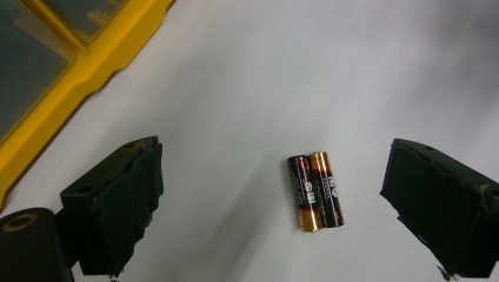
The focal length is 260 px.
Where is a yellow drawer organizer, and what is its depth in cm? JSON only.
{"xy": [72, 40], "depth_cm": 15.0}
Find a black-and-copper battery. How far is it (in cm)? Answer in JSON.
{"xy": [307, 196], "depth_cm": 16.1}
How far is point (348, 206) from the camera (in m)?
0.18
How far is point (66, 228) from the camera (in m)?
0.06
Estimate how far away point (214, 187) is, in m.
0.17
